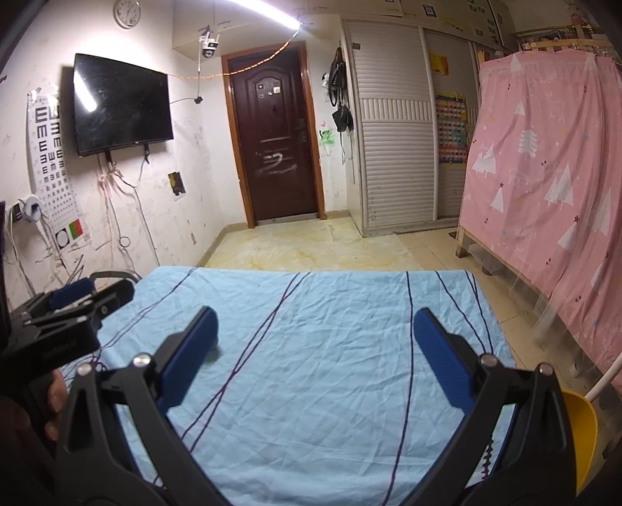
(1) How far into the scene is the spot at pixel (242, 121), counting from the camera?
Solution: 7.5 ft.
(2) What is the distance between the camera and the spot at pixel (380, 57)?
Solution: 4.9 ft.
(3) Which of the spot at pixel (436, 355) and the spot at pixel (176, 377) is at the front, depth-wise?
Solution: The spot at pixel (176, 377).
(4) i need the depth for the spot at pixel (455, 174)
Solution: 6.5 ft.
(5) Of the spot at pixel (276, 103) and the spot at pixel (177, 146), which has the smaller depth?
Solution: The spot at pixel (177, 146).
